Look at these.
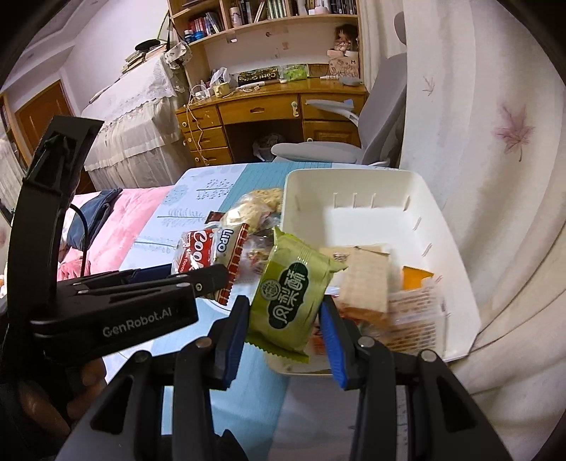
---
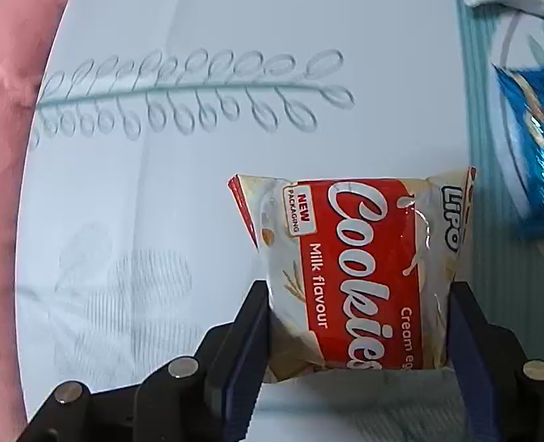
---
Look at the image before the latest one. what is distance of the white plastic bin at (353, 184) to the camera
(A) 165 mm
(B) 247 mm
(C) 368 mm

(C) 368 mm

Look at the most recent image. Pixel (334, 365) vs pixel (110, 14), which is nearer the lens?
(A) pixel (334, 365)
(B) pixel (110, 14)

(A) pixel (334, 365)

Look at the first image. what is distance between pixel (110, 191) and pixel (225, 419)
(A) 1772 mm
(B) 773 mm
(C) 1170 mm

(C) 1170 mm

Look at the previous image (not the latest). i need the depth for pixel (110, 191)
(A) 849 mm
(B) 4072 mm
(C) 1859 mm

(A) 849 mm

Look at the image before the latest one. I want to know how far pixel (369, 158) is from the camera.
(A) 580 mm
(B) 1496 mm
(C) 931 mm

(A) 580 mm

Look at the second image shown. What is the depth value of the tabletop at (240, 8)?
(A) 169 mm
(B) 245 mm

(A) 169 mm

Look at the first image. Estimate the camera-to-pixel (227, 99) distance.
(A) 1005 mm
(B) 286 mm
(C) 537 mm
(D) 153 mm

(A) 1005 mm

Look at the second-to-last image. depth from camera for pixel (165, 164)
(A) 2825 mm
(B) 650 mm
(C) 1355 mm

(C) 1355 mm

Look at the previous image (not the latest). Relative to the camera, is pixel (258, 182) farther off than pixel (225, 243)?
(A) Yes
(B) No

(A) Yes

